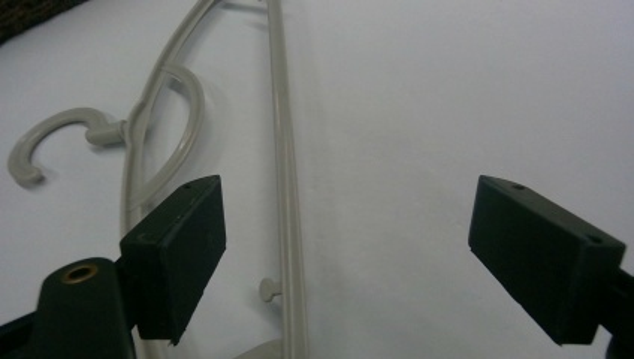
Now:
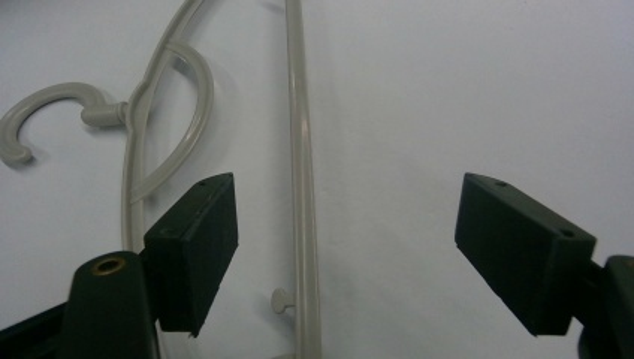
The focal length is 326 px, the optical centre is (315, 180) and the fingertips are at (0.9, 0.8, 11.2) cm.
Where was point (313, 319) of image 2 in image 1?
[299, 308]
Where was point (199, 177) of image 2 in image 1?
[186, 180]
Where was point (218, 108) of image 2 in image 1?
[210, 120]
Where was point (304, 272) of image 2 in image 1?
[290, 263]
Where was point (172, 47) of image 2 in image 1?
[167, 68]
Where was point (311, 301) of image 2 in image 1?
[297, 291]
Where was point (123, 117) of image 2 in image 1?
[122, 133]
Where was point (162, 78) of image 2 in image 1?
[158, 97]
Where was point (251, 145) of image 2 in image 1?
[242, 151]
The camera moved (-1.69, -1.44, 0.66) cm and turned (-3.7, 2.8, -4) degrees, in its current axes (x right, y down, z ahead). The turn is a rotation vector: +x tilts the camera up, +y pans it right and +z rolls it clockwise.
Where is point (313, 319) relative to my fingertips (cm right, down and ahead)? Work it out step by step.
In image 1: (299, 308)
Lens distortion: small
With the camera's turn undone = (299, 308) rotated by (3.7, -2.8, 4) degrees = (276, 283)
Shift in x = 276 - 313 = -37 px
Pixels from centre = 276 - 315 = -39 px
Depth = (focal length × move right - pixels from centre × move ahead) / shift = (326 × (-1.69) - (-39) × 0.66) / (-37) = (-550.94 - (-25.74)) / (-37) = -525.2 / (-37) = 14.2 cm
Right of the camera = (x - centre x) × depth / focal length = (313 - 315) × 14.2 / 326 = -0.1 cm
Down from the camera = (y - centre y) × depth / focal length = (319 - 180) × 14.2 / 326 = 6.1 cm
From the fingertips = (right, down, depth) - fingertips = (-0.1, 6.1, 14.2) - (0.9, 0.8, 11.2) = (-1.0, 5.3, 3.0) cm
Between the fingers? no
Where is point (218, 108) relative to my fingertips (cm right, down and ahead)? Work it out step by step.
In image 1: (210, 120)
Lens distortion: small
With the camera's turn undone = (210, 120) rotated by (3.7, -2.8, 4) degrees = (196, 89)
Shift in x = 196 - 218 = -22 px
Pixels from centre = 196 - 315 = -119 px
Depth = (focal length × move right - pixels from centre × move ahead) / shift = (326 × (-1.69) - (-119) × 0.66) / (-22) = (-550.94 - (-78.54)) / (-22) = -472.4 / (-22) = 21.5 cm
Right of the camera = (x - centre x) × depth / focal length = (218 - 315) × 21.5 / 326 = -6.4 cm
Down from the camera = (y - centre y) × depth / focal length = (108 - 180) × 21.5 / 326 = -4.7 cm
From the fingertips = (right, down, depth) - fingertips = (-6.4, -4.7, 21.5) - (0.9, 0.8, 11.2) = (-7.3, -5.5, 10.3) cm
Between the fingers? no
